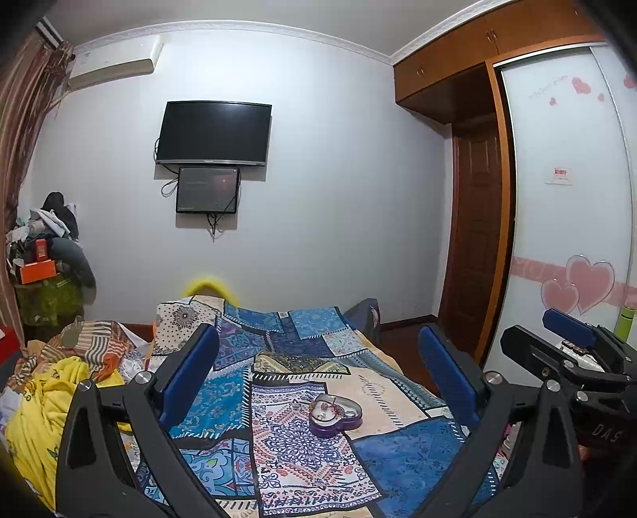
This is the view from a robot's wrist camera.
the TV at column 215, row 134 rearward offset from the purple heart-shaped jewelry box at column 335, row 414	0.9 m
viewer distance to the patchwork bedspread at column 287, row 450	0.3 m
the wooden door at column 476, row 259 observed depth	1.8 m
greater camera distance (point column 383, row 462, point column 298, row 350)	Point column 298, row 350
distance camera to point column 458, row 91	1.3 m
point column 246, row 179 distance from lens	1.5 m
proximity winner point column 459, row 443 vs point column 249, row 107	Point column 459, row 443
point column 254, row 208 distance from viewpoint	1.6 m
